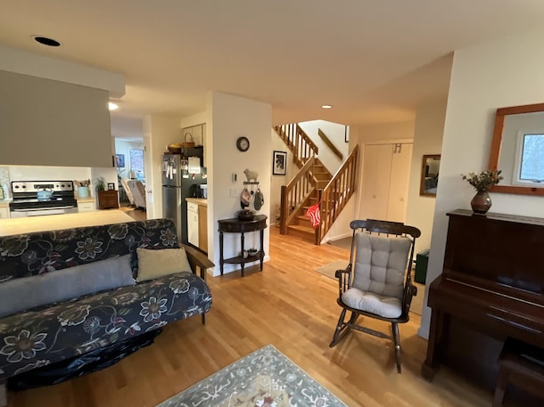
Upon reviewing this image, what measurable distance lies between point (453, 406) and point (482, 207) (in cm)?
130

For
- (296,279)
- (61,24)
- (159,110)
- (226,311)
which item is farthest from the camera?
(159,110)

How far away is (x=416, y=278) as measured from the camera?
338cm

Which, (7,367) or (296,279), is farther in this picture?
(296,279)

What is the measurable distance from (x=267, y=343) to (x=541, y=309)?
1829 mm

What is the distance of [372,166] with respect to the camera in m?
5.30

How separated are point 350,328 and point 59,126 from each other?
3.15 metres

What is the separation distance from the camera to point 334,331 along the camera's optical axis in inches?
92.1

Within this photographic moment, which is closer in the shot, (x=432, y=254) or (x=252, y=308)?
(x=432, y=254)

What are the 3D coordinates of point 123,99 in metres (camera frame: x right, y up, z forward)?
(-2.13, 1.50, 3.79)

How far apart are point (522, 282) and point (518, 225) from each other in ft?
1.17

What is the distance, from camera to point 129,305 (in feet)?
6.18

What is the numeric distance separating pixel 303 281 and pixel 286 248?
1.40 meters

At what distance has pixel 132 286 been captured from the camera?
2198 mm

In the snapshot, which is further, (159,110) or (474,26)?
(159,110)

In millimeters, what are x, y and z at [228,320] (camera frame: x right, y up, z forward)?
(-420, -1140, 2529)

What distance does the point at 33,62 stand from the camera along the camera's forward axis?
7.53 ft

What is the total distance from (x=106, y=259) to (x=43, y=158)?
1.09 meters

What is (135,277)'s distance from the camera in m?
2.38

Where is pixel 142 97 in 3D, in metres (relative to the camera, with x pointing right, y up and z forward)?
(-1.80, 1.47, 3.65)

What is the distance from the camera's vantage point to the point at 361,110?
398 centimetres

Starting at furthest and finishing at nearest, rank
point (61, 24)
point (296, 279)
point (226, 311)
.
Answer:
point (296, 279), point (226, 311), point (61, 24)

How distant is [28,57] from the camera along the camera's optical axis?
2277 mm
